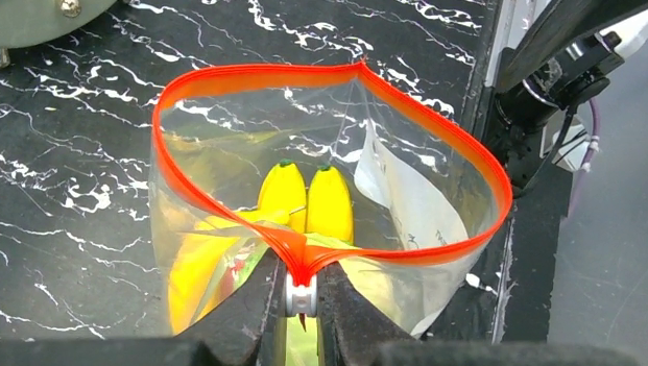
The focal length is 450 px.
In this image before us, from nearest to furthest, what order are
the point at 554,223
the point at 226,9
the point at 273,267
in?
the point at 273,267 → the point at 554,223 → the point at 226,9

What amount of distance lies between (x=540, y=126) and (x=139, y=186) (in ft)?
1.460

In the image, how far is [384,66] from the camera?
21.94 inches

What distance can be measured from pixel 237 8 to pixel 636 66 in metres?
0.559

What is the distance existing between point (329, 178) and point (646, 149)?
1.671 ft

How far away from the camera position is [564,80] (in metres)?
0.456

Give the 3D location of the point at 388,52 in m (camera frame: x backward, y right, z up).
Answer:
(-0.569, 0.080, 0.162)

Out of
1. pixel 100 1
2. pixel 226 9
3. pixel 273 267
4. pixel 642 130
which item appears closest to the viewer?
pixel 273 267

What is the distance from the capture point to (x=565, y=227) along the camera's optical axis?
50.6cm

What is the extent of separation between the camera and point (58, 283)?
1.224 feet

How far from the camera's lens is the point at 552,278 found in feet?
1.550

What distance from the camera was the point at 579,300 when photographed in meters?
0.470

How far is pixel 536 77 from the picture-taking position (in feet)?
1.569

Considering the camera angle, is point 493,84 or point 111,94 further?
point 493,84

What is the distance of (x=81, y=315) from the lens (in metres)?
0.366

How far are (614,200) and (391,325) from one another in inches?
22.07

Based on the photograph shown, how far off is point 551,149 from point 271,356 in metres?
0.528

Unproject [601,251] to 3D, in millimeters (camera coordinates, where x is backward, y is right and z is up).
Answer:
(-503, 307, -76)

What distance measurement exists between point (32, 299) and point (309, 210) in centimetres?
26.3

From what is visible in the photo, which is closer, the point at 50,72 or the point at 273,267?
the point at 273,267

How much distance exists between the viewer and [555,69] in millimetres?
459

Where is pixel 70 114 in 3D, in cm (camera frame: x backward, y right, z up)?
(-44.5, -25.5, 6.9)

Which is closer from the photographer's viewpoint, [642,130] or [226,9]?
[226,9]
